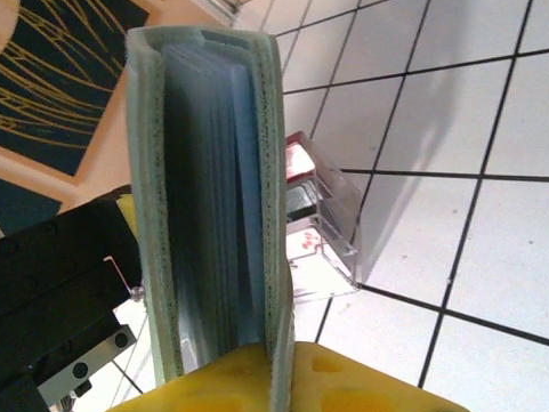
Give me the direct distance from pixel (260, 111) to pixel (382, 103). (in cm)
37
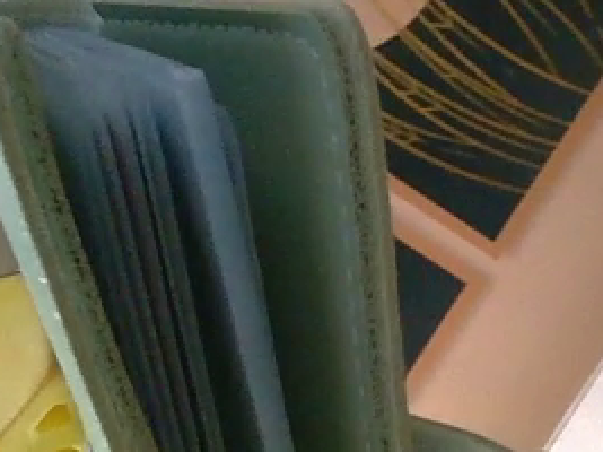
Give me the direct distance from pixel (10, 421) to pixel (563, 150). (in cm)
69
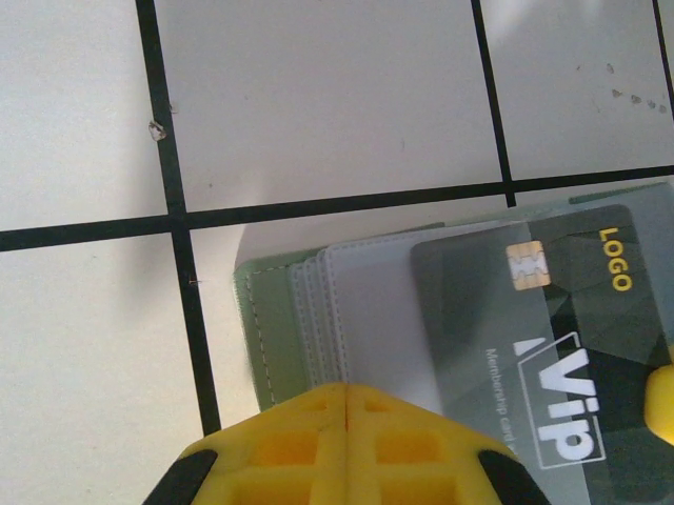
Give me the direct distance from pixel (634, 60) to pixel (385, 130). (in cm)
12
